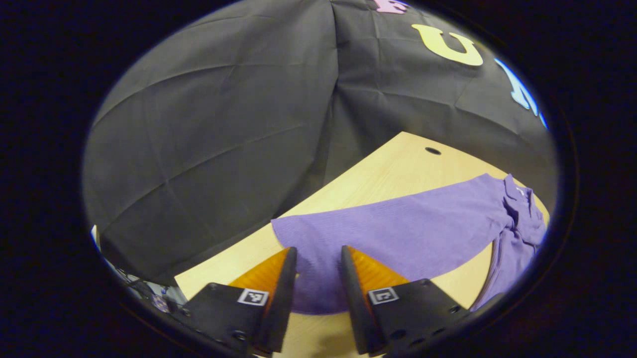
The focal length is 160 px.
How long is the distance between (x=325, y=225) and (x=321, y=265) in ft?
0.194

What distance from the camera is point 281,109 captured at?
25.81 inches

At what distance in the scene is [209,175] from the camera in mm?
527

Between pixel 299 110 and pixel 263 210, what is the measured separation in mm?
612

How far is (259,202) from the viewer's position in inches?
29.85

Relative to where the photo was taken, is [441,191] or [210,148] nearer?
[441,191]

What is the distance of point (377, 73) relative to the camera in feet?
1.965

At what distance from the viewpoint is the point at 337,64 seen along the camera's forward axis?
2.392ft

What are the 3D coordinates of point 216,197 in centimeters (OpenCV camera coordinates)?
(-43.3, 7.4, 57.9)

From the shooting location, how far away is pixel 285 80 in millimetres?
593

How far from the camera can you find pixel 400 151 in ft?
1.227

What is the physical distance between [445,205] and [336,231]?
0.183m

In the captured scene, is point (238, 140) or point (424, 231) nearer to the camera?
point (424, 231)

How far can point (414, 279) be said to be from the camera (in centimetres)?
10.6

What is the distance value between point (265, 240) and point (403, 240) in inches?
6.27

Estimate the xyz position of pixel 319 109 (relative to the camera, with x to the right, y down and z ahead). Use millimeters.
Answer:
(8, -465, 812)

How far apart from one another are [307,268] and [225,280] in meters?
0.090

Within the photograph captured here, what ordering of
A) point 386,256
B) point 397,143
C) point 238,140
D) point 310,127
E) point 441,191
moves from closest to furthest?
1. point 386,256
2. point 441,191
3. point 397,143
4. point 238,140
5. point 310,127

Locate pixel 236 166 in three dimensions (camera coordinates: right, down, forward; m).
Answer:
(-0.345, -0.074, 0.608)

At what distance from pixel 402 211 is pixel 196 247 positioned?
847mm

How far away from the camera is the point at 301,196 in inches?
38.24

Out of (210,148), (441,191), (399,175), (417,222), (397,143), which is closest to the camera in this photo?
(417,222)

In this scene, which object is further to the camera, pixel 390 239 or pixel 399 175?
pixel 399 175
